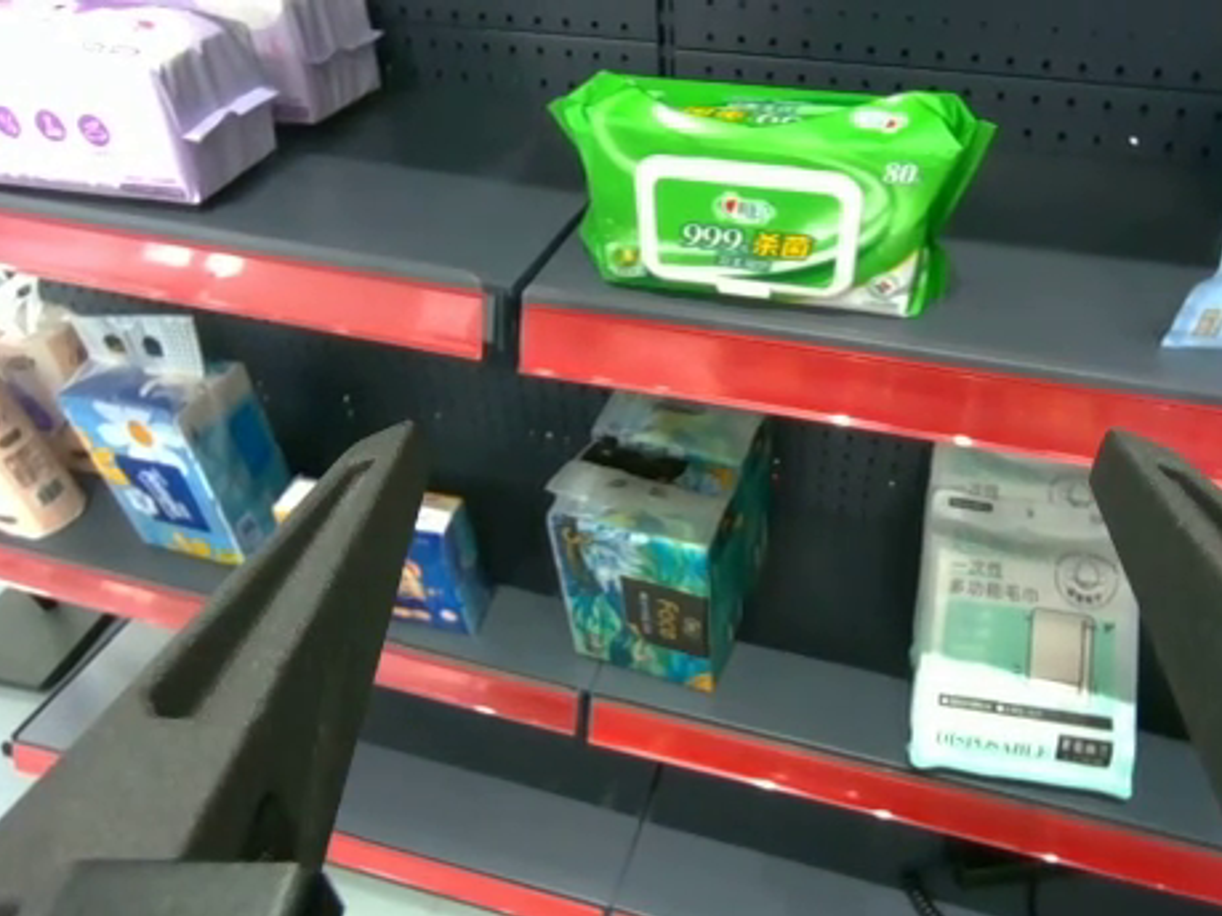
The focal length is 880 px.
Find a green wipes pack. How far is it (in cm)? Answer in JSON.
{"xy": [773, 195], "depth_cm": 43.1}
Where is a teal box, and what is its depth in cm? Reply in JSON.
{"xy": [177, 438], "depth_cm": 72.5}
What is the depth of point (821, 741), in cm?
71.7
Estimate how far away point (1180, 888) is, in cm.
68.6
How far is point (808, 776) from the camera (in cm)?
71.3
